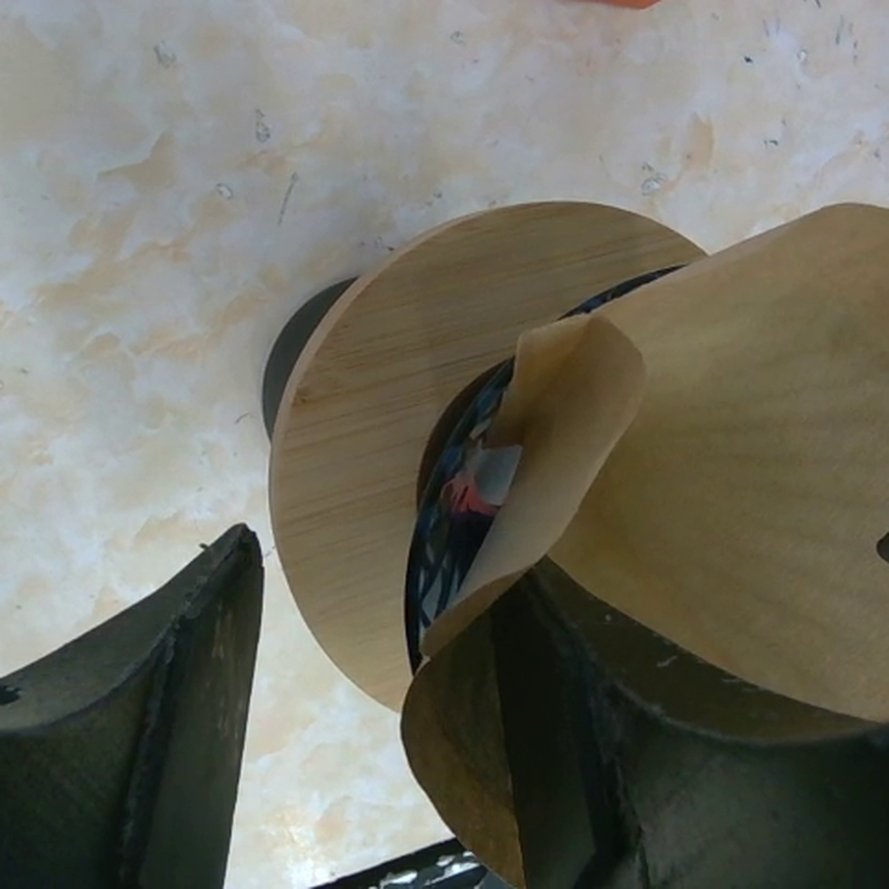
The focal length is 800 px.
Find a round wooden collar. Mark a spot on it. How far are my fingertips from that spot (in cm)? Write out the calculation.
Where the fingertips would meet: pixel (374, 549), depth ~ 14.9 cm
Round wooden collar: pixel (506, 267), depth ~ 16.0 cm
Forward = object depth - fingertip depth = 16.0 - 14.9 = 1.1 cm
Right of the fingertips ~ 2.6 cm
Down from the fingertips ~ -5.5 cm
Distance = sqrt(forward**2 + right**2 + down**2) = sqrt(1.1**2 + 2.6**2 + (-5.5)**2) = 6.2 cm
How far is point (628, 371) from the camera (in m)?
0.095
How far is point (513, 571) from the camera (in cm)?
9.6
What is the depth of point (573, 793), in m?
0.083
